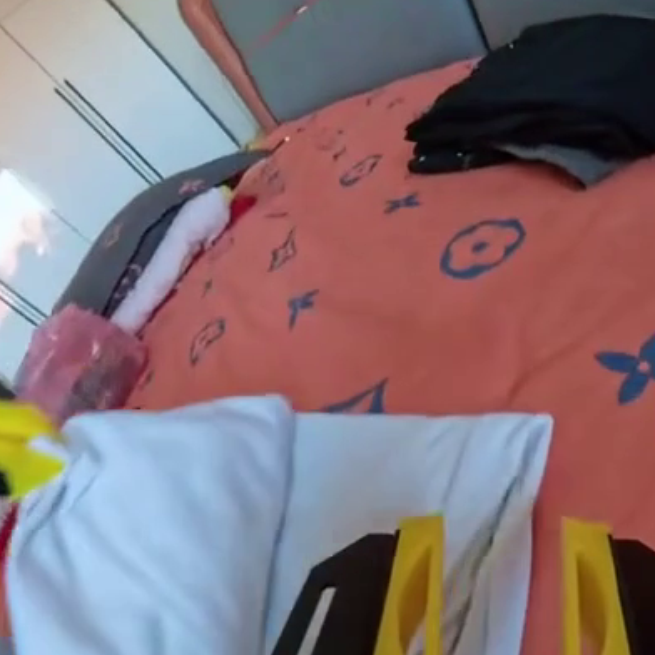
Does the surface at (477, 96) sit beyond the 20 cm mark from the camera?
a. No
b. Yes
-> b
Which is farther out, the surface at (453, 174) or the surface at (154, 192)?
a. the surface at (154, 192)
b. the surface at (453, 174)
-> a
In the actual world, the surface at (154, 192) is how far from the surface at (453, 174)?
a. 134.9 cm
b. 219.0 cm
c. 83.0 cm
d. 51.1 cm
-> c
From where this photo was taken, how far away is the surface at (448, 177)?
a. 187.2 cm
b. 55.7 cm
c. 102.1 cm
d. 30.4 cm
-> b
